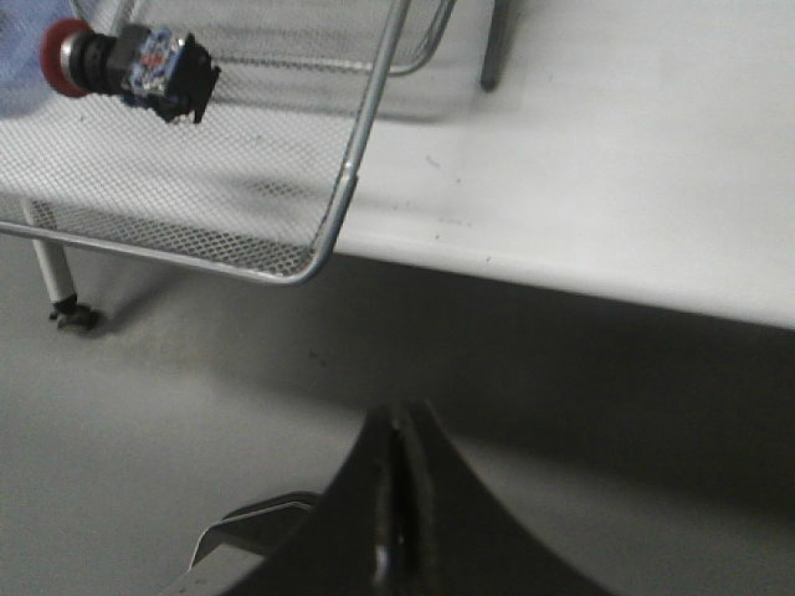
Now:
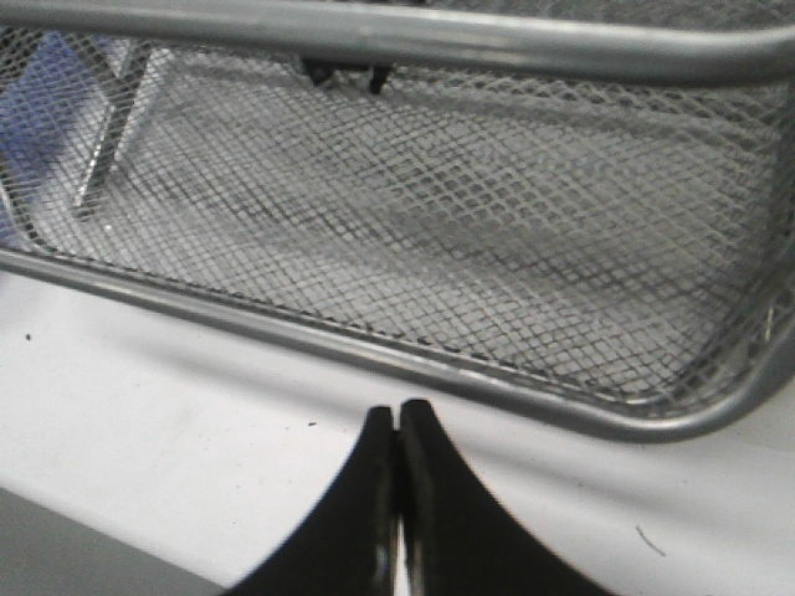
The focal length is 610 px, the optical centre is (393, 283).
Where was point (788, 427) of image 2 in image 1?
[504, 100]
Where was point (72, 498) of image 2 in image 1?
[121, 189]
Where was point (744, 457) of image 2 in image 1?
[482, 116]
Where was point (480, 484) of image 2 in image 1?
on the gripper
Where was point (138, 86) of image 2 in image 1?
out of view
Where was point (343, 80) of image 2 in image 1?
out of view
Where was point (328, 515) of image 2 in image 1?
on the gripper
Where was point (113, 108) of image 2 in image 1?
out of view
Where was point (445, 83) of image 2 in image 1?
out of view
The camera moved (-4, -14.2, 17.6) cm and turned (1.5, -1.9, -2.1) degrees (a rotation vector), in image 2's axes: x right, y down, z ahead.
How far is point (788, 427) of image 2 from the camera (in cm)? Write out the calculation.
Match in image 1: (504, 100)
Lens distortion: small
Corrected for the turn = (504, 100) rotated by (-1.5, 1.9, 2.1) degrees = (530, 121)
Disparity in y = 121 - 427 = -306 px
Pixels from centre = 121 - 283 = -162 px
Depth = (focal length * move down - pixels from centre * move ahead) / disparity = (610 * (-14.2) - (-162) * 17.6) / (-306) = (-8662 - (-2851.2)) / (-306) = -5810.8 / (-306) = 19.0 cm
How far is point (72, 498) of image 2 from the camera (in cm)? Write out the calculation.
Match in image 1: (121, 189)
Lens distortion: small
Corrected for the turn = (121, 189) rotated by (-1.5, 1.9, 2.1) degrees = (149, 197)
Disparity in y = 197 - 498 = -301 px
Pixels from centre = 197 - 283 = -86 px
Depth = (focal length * move down - pixels from centre * move ahead) / disparity = (610 * (-14.2) - (-86) * 17.6) / (-301) = (-8662 - (-1513.6)) / (-301) = -7148.4 / (-301) = 23.7 cm
